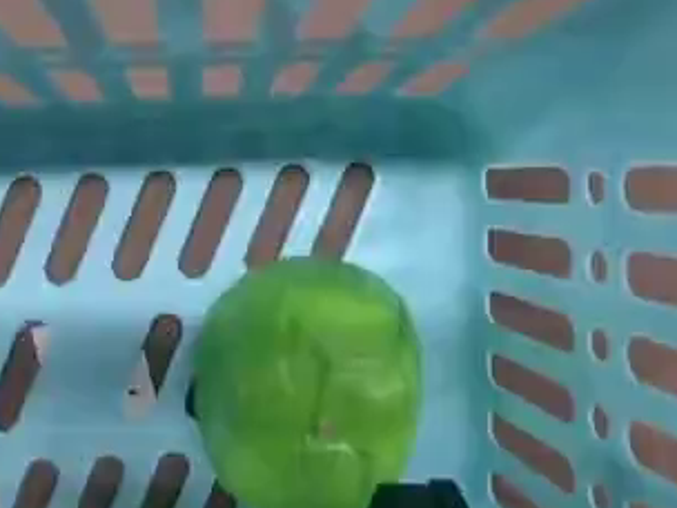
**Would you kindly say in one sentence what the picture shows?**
A rounded, shiny green object is in a light blue plastic basket with slotted openings.

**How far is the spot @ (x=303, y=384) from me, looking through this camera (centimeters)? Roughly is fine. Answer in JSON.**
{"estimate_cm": 22}

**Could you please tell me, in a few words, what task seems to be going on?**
Picking up or placing a green object

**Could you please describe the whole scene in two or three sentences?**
The camera looks down into a light blue or teal plastic basket with rows of slots in its base and sides. A rounded, bright green object with a creased, glossy surface is in the basket, and a dark shape, possibly part of the gripper, shows at the bottom edge. A brownish surface is visible through the slots, and the picture is somewhat blurry.

